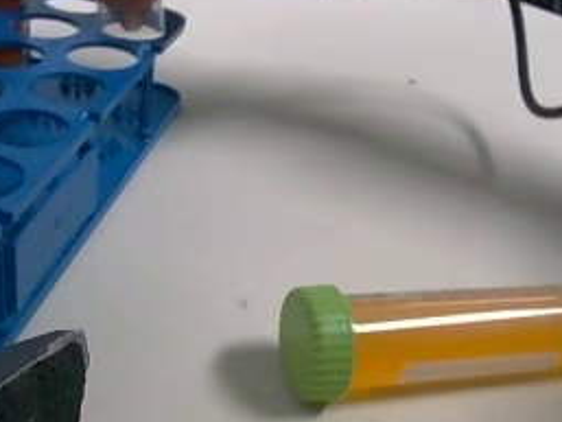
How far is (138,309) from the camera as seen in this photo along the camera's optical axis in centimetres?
28.1

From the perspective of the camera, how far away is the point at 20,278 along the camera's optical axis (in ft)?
0.833

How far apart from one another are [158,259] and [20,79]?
82 mm

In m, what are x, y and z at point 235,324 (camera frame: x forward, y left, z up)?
(0.281, 0.015, -0.037)

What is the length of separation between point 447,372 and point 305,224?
10.1cm

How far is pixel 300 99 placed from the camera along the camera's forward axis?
0.443 meters

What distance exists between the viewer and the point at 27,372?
0.084 metres

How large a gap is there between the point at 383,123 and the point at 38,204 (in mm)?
215

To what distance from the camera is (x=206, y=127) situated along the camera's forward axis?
403 millimetres

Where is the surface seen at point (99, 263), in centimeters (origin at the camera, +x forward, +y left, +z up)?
(30.1, 6.3, -1.9)

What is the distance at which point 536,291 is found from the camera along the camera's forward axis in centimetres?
27.8

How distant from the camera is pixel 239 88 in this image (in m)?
0.444

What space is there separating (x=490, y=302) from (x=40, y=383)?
20.2cm

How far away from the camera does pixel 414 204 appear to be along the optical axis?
1.205ft

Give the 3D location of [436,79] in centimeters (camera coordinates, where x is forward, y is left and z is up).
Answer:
(48.9, -8.5, 7.2)

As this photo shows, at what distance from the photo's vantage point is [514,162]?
414 millimetres

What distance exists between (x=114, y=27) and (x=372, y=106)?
0.141 m

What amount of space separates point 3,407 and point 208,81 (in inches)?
14.94

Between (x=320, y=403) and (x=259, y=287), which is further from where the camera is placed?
(x=259, y=287)
